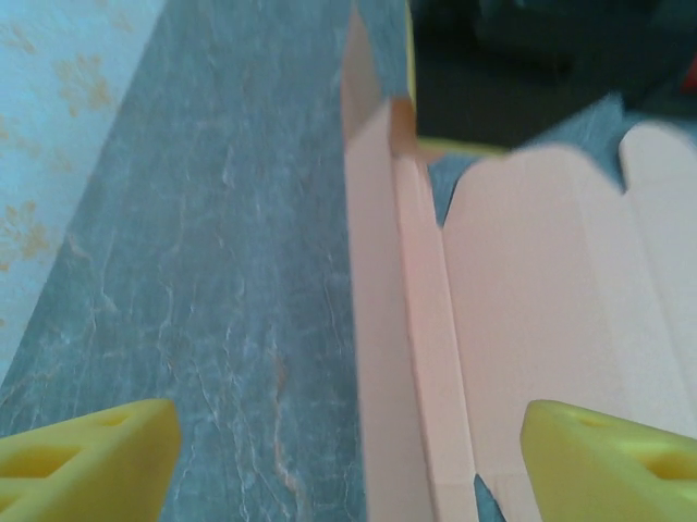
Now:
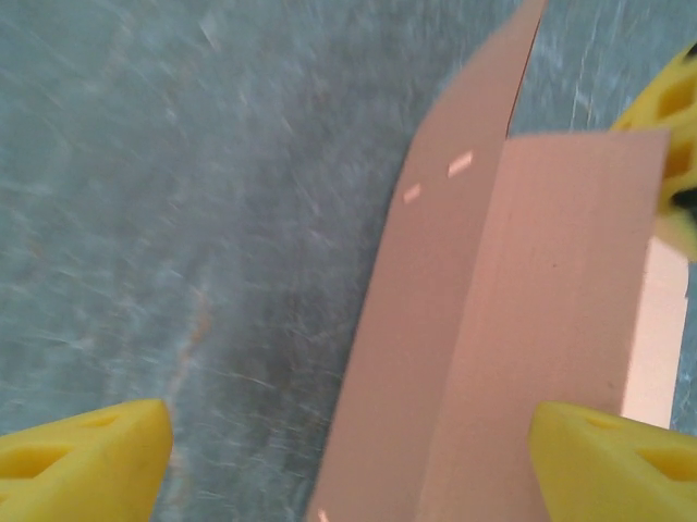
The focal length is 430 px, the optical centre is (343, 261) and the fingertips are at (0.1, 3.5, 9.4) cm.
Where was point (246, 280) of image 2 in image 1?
[299, 329]
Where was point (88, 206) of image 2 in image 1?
[192, 322]
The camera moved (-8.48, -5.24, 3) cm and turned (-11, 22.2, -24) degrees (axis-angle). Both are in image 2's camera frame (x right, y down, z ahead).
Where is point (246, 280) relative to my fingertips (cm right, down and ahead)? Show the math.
Match in image 1: (299, 329)
Lens distortion: small
With the camera's turn undone = (299, 329) rotated by (11, -22.2, 24) degrees = (110, 186)
Shift in x = 110 − 246 = -136 px
Pixels from centre = 110 − 343 = -233 px
Depth = (focal length × move right − pixels from centre × move ahead) / shift = (430 × (-8.48) − (-233) × 3) / (-136) = (-3646.4 − (-699)) / (-136) = -2947.4 / (-136) = 21.7 cm
Right of the camera = (x − centre x) × depth / focal length = (246 − 343) × 21.7 / 430 = -4.9 cm
Down from the camera = (y − centre y) × depth / focal length = (280 − 261) × 21.7 / 430 = 1.0 cm
From the fingertips = (right, down, depth) − fingertips = (-4.9, 1.0, 21.7) − (0.1, 3.5, 9.4) = (-5.0, -2.5, 12.3) cm
Would the fingertips close on that exact spot? no
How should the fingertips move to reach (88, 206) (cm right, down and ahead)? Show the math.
Match in image 1: (192, 322)
Lens distortion: small
With the camera's turn undone = (192, 322) rotated by (11, -22.2, 24) degrees = (-32, 119)
Shift in x = -32 − 88 = -120 px
Pixels from centre = -32 − 343 = -375 px
Depth = (focal length × move right − pixels from centre × move ahead) / shift = (430 × (-8.48) − (-375) × 3) / (-120) = (-3646.4 − (-1125)) / (-120) = -2521.4 / (-120) = 21.0 cm
Right of the camera = (x − centre x) × depth / focal length = (88 − 343) × 21.0 / 430 = -12.5 cm
Down from the camera = (y − centre y) × depth / focal length = (206 − 261) × 21.0 / 430 = -2.7 cm
From the fingertips = (right, down, depth) − fingertips = (-12.5, -2.7, 21.0) − (0.1, 3.5, 9.4) = (-12.6, -6.2, 11.6) cm
Would the fingertips close on that exact spot? no
